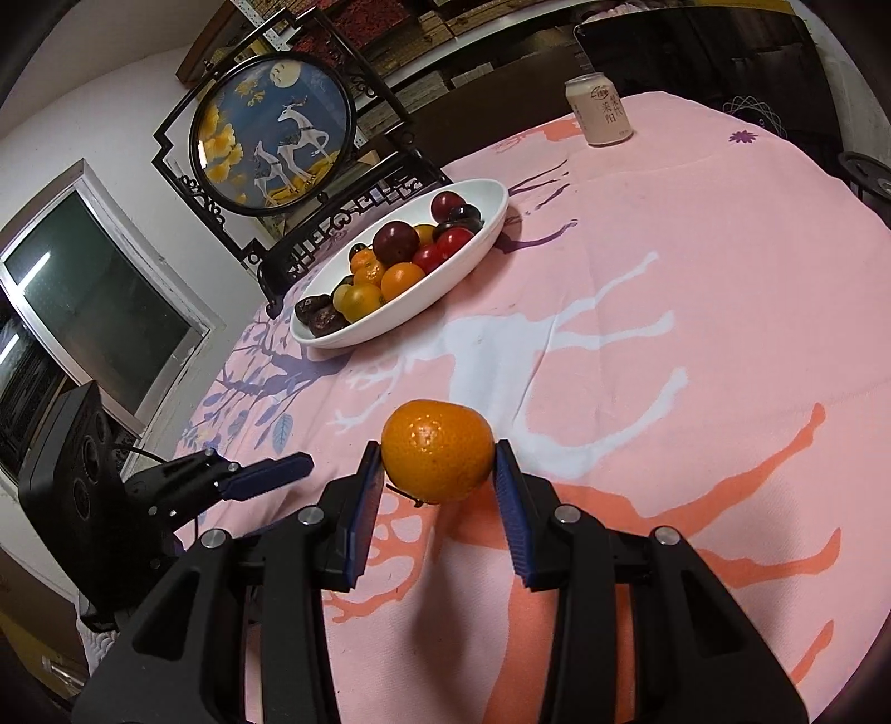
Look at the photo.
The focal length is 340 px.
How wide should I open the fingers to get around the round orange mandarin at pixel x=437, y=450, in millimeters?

39 millimeters

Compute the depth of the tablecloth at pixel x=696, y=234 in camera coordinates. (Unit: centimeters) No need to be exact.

16 centimeters

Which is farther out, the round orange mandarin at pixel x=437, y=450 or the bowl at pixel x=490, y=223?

The bowl

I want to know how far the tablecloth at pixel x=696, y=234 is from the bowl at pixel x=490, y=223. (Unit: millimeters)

148 millimeters

